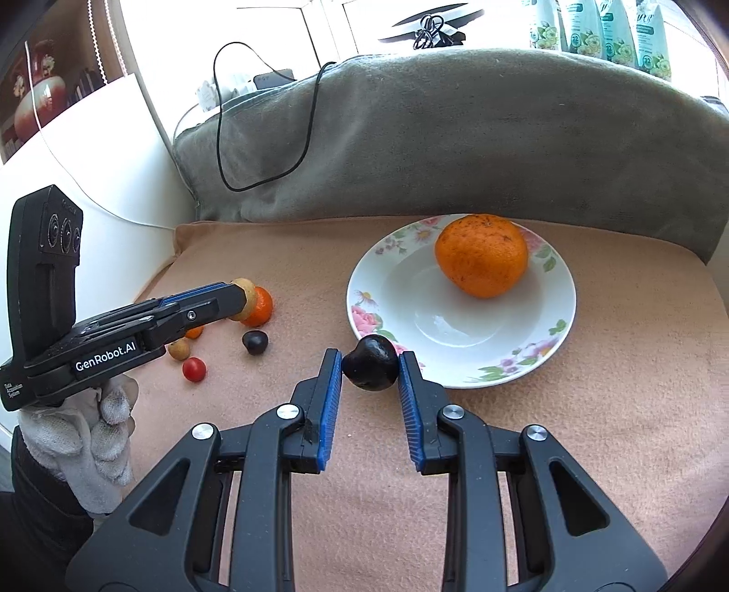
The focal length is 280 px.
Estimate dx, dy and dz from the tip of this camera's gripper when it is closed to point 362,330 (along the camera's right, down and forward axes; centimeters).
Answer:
(-0.4, -0.7, 6.5)

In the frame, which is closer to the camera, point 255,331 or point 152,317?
point 152,317

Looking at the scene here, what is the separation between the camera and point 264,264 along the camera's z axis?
1.122 feet

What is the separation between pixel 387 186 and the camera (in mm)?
269

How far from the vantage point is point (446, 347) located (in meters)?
0.192

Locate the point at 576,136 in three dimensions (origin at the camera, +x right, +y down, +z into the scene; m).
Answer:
(0.181, -0.130, 0.164)

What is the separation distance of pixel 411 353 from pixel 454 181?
0.635 ft

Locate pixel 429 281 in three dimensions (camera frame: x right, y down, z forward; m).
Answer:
(0.055, -0.005, 0.241)

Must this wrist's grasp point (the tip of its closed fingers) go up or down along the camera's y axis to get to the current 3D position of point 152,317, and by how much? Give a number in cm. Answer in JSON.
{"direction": "up", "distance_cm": 2.3}

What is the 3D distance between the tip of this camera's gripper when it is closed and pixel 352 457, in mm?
79

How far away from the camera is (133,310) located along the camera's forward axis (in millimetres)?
147

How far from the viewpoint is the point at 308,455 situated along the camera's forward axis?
6.4cm

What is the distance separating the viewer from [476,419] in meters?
0.072

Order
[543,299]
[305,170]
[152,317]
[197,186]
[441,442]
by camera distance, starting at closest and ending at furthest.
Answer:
1. [441,442]
2. [152,317]
3. [543,299]
4. [305,170]
5. [197,186]

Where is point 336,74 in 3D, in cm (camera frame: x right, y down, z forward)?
(-3.0, -21.2, 21.9)

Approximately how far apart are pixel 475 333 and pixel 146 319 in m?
0.205

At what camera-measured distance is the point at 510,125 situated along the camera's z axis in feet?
0.608

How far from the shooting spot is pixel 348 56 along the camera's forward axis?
0.774 m

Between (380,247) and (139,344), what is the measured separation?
0.695 feet

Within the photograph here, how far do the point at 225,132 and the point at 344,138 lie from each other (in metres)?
0.175

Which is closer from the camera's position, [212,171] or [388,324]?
[388,324]

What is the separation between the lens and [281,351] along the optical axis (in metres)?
0.238

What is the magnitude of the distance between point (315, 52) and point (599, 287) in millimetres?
1089

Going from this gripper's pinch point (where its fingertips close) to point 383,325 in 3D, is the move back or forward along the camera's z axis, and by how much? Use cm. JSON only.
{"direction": "forward", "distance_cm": 7.7}

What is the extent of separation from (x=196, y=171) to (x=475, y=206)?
44.4 centimetres

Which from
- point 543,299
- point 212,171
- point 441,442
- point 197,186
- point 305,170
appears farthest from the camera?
point 197,186

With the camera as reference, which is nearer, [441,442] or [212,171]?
[441,442]
